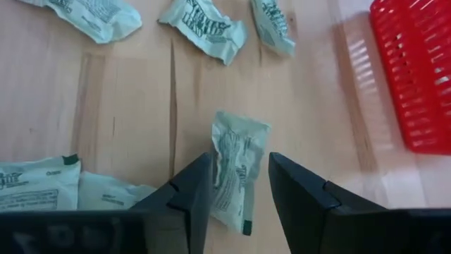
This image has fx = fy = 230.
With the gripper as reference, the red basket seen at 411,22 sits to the right.
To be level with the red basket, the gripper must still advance 7 cm.
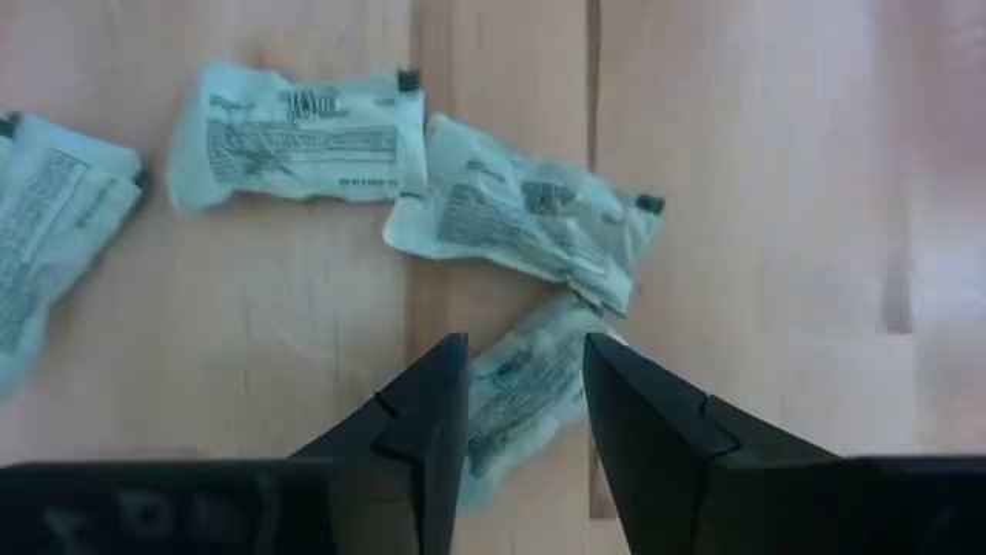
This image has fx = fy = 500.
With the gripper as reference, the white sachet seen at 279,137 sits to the left.
